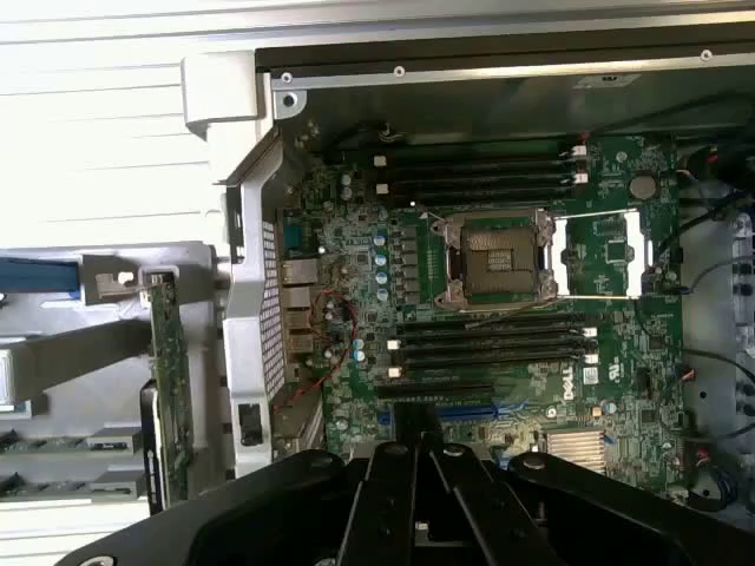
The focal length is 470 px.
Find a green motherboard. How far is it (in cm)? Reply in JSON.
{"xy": [598, 406], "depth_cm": 36.5}
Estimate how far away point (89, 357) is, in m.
0.30
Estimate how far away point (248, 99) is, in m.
0.20
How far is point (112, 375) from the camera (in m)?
0.37
